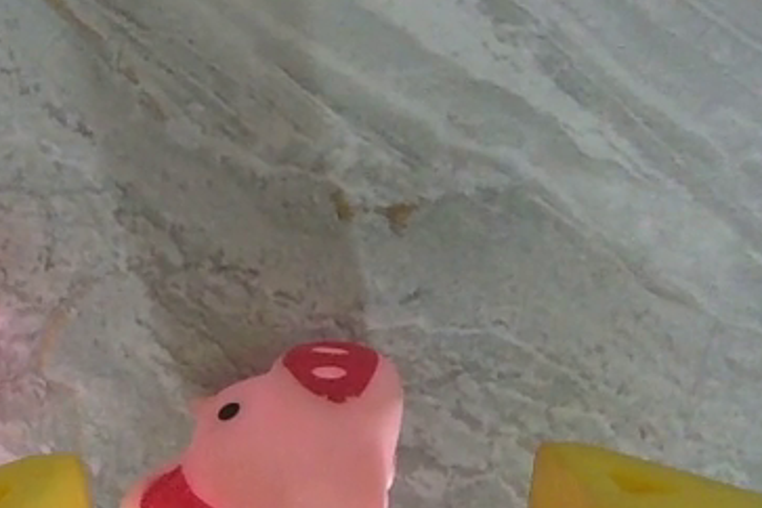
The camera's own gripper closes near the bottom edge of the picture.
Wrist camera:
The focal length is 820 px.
Question: My fingers vs the pink pig: how far apart, left to right?
Answer: left 0.003 m

Question: What's the z-distance of the pink pig from the camera?
Answer: approx. 0.094 m

